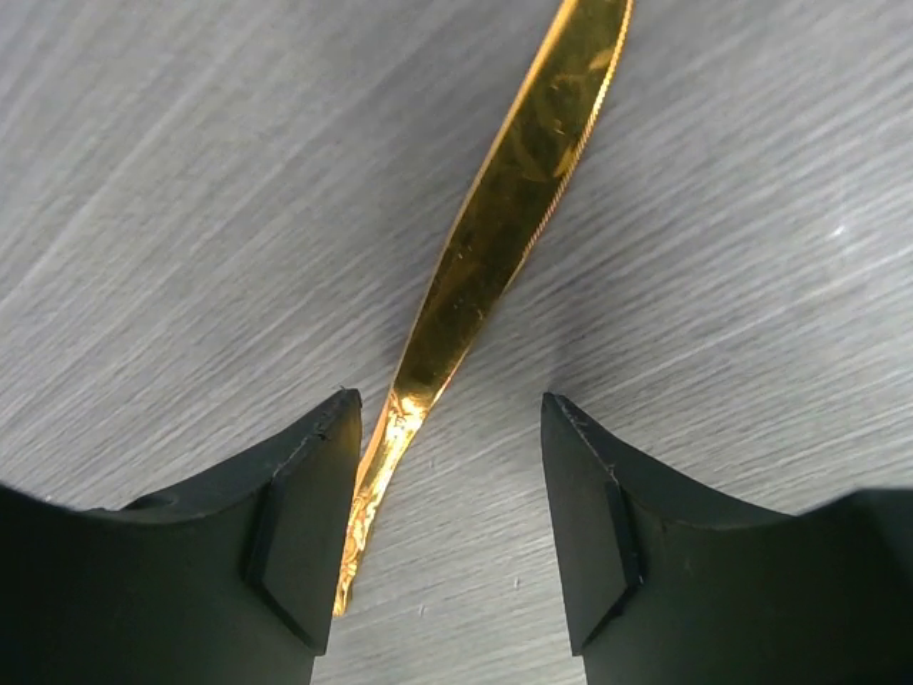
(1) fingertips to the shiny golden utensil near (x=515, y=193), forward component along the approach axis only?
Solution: Approx. 3.2 cm
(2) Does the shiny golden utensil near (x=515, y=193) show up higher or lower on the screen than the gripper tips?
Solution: Higher
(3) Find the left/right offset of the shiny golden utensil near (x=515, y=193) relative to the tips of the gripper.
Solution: 1.6 cm right
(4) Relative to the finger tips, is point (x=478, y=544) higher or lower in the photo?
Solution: Lower
